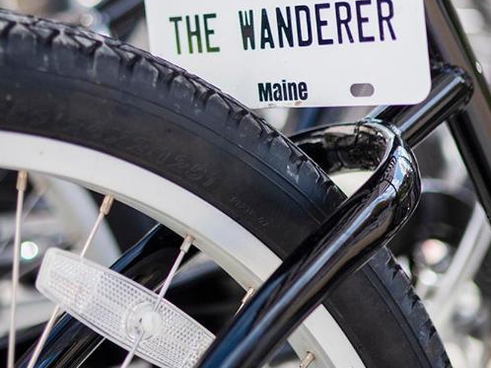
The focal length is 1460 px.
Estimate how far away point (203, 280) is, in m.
0.999
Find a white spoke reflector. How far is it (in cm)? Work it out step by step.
Location: (123, 311)
Opposite edges: (40, 265), (200, 354)
Apparent size = sqrt((200 - 40)^2 + (354 - 265)^2) = 183 px
True size ≈ 9.3 cm
Depth = focal length * true size / apparent size = 1460 * 9.3 / 183 = 74.2 cm
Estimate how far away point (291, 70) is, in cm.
80.8
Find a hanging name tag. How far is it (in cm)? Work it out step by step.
Location: (296, 23)
Opposite edges: (146, 11), (424, 31)
Apparent size = sqrt((424 - 146)^2 + (31 - 11)^2) = 279 px
True size ≈ 15.3 cm
Depth = focal length * true size / apparent size = 1460 * 15.3 / 279 = 80.1 cm
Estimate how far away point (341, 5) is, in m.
0.797
